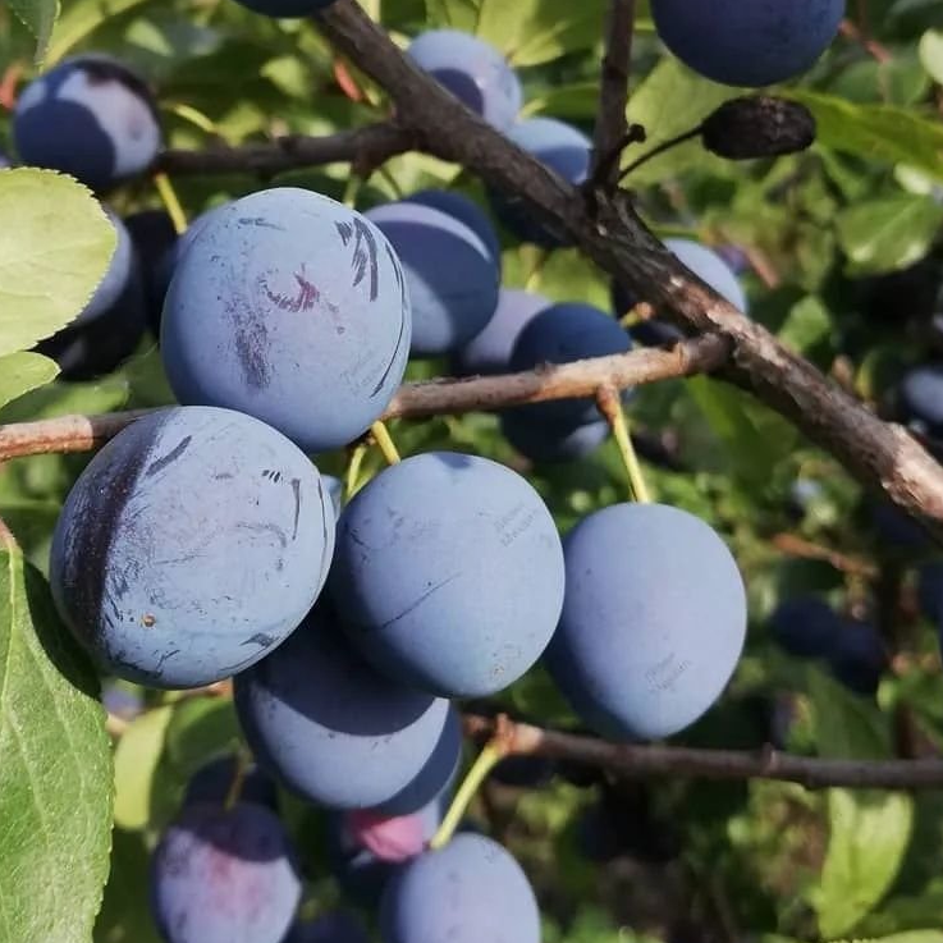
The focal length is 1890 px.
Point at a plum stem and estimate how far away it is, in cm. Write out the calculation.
Pixel: (471, 783)
Endpoints: (434, 851), (507, 721)
Span in pixels = √((507 − 434)² + (851 − 721)²) = 149 px
Physical span ≈ 1.6 cm
Distance = focal length × physical span / span in pixels = 1890 × 1.6 / 149 = 20.3 cm
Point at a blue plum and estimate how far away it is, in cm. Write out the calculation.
Pixel: (191, 548)
Endpoints: (86, 646), (296, 448)
Span in pixels = √((296 − 86)² + (646 − 448)²) = 289 px
Physical span ≈ 2.3 cm
Distance = focal length × physical span / span in pixels = 1890 × 2.3 / 289 = 15.0 cm
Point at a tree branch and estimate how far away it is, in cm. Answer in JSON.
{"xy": [767, 761], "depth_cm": 22.1}
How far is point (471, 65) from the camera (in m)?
0.24
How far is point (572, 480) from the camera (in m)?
0.26
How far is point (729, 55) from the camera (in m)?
0.20
